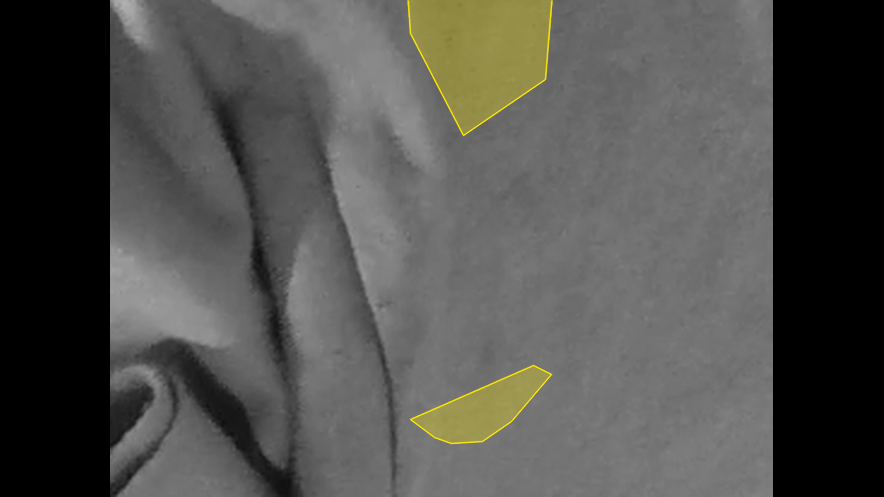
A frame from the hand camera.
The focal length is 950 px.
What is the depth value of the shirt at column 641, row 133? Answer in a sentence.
I'd estimate 21.4 centimeters.
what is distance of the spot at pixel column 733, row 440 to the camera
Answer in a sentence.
The depth is 25.9 centimeters.
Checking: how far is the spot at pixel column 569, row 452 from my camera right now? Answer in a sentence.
I'd say 22.6 centimeters.
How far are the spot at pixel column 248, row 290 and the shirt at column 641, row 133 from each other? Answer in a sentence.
It's about 9.6 centimeters.
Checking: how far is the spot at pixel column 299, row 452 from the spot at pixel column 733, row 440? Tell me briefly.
Somewhere around 13.1 centimeters.
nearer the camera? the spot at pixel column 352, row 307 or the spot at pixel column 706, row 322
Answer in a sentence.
The nearer one is the spot at pixel column 352, row 307.
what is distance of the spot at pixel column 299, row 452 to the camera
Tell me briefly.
Looks like 17.7 centimeters.
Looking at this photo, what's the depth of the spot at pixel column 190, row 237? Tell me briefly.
Somewhere near 15.4 centimeters.
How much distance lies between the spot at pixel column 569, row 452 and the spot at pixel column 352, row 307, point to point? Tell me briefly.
7.5 centimeters or so.
